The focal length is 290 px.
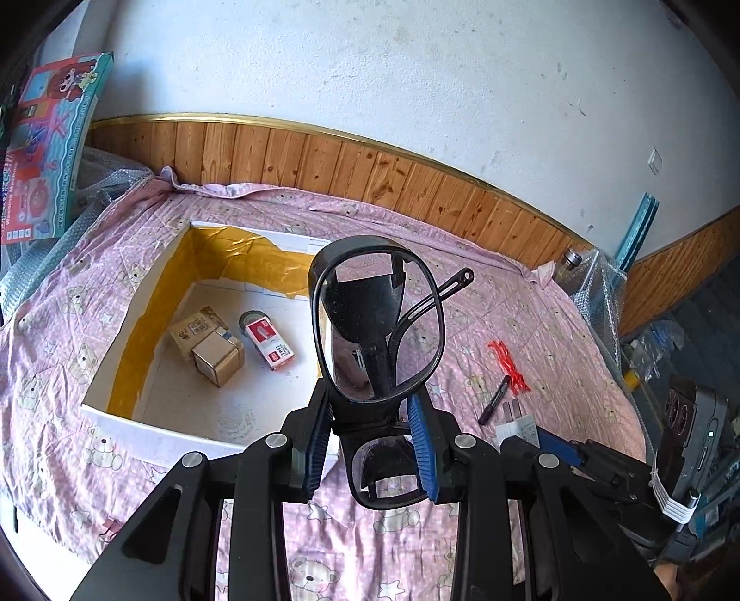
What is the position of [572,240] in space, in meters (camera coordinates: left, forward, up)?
(-0.735, 0.817, 0.267)

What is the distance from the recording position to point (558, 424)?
17.23 inches

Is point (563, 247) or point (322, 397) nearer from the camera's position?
point (322, 397)

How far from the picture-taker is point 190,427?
26.4 centimetres

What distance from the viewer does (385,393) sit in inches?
4.24

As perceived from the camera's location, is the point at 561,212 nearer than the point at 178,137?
No

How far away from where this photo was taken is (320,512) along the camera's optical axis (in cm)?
24.8

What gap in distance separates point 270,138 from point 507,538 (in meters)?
0.771

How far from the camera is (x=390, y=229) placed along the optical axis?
75.2 centimetres

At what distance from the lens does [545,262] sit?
34.74 inches

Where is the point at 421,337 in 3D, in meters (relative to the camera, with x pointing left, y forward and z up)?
(-0.020, 0.112, -0.010)

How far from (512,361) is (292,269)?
18.12 inches

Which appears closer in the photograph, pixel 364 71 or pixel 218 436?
pixel 218 436

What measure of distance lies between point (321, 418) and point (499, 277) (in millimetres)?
830

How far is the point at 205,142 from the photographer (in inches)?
21.64

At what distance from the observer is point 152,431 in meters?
0.149

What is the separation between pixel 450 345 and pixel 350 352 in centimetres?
43.3

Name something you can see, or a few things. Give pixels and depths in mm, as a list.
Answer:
- red-and-white packet (270, 344): 367 mm
- brown carton (217, 356): 297 mm
